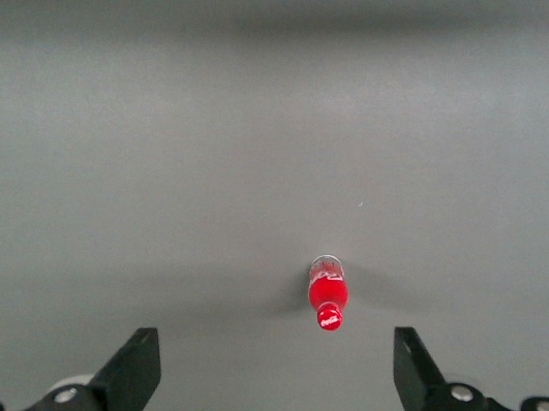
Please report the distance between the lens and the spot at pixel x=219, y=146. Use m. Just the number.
0.616
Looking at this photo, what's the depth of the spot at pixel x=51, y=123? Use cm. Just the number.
63.1
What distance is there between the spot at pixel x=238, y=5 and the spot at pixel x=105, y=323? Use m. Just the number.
0.531
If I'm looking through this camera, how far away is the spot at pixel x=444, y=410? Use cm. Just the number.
9.4
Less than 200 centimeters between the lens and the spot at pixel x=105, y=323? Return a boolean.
True
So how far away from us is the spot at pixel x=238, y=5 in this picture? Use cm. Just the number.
58.0
